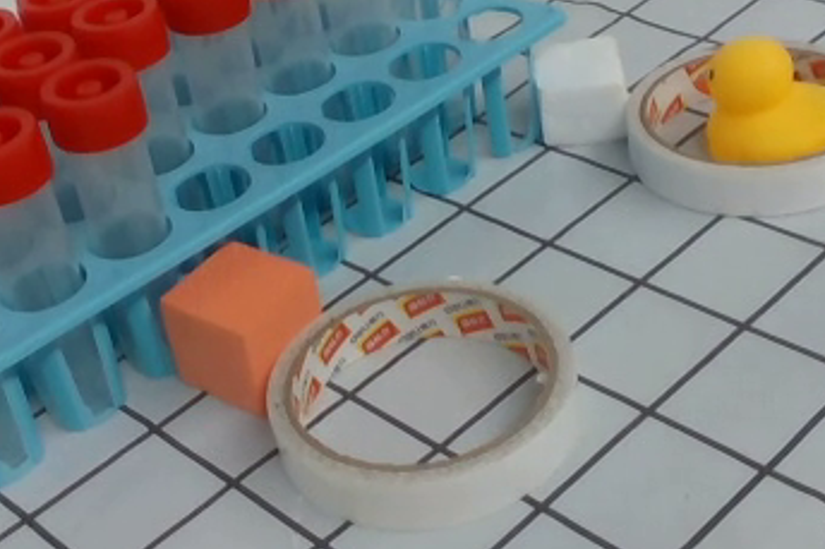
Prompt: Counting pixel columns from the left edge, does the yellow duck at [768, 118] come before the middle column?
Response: No

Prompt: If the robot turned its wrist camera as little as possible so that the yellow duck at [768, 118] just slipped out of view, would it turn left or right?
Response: Left

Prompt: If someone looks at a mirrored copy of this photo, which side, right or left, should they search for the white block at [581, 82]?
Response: Left

